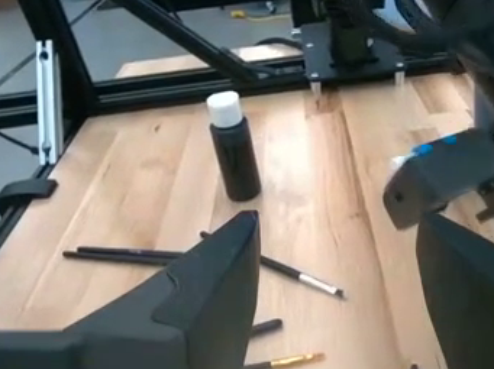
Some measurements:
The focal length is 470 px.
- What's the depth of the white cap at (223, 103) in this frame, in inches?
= 15.2
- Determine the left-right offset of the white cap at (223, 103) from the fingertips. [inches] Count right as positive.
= -3.0
